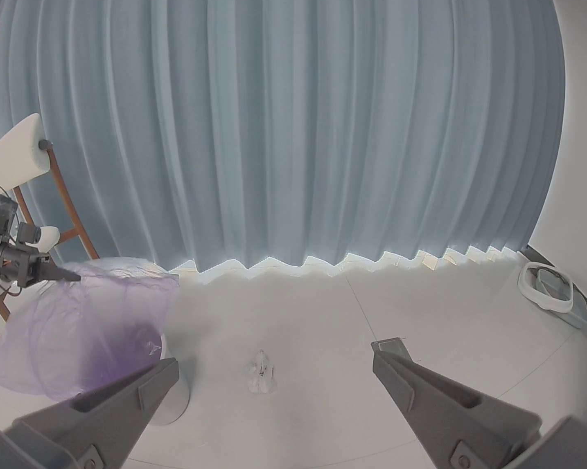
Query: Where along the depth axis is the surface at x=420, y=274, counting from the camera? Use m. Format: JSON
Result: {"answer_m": 0.96}
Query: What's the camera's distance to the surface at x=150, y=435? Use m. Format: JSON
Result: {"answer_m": 0.33}
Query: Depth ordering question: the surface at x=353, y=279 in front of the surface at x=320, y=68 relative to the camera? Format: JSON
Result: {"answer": false}
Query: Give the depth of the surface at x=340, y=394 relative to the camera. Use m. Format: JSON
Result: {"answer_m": 0.48}
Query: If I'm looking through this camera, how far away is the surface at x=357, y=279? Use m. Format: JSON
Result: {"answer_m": 0.93}
